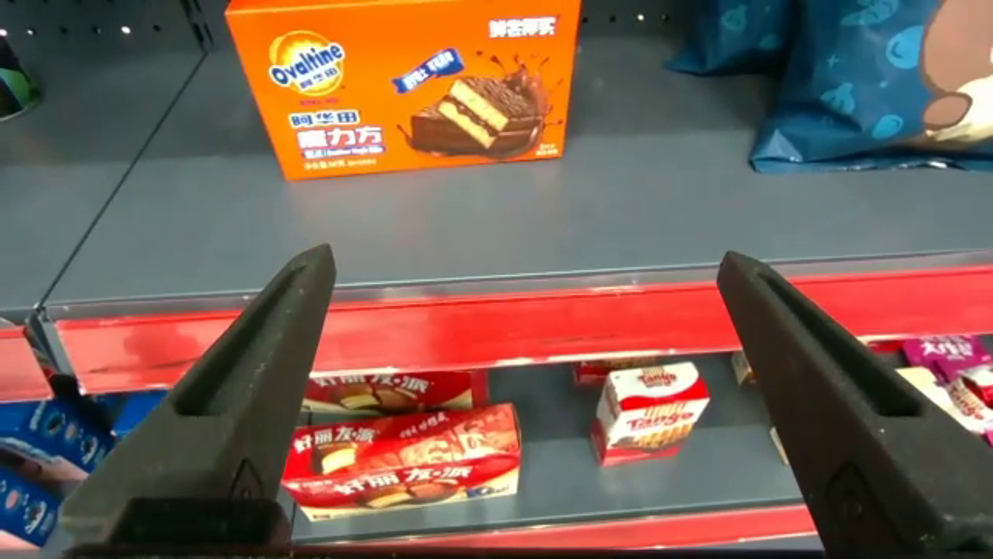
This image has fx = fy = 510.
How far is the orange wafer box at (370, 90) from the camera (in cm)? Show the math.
True span ~ 17.4 cm
Edge pixels: (253, 90), (568, 90)
Span in pixels = 568 - 253 = 315 px
Depth = focal length * true span / span in pixels = 510 * 17.4 / 315 = 28.2 cm
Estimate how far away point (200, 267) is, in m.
0.265
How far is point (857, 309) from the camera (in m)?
0.276
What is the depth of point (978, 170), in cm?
32.7
